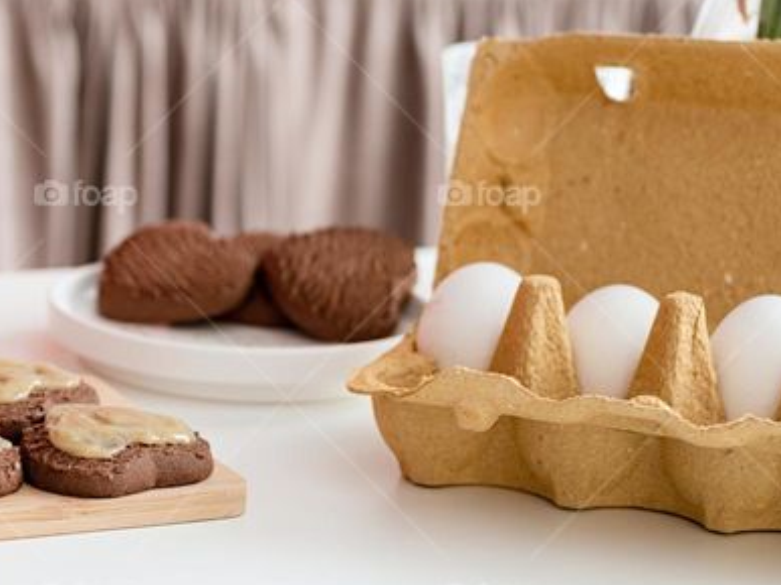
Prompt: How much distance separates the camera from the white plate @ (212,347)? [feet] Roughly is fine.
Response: Looks like 5 feet.

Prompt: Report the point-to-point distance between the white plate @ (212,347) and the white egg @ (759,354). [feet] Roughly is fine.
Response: My estimate is 1 foot.

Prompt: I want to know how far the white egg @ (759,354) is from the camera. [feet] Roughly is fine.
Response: The depth is 4 feet.

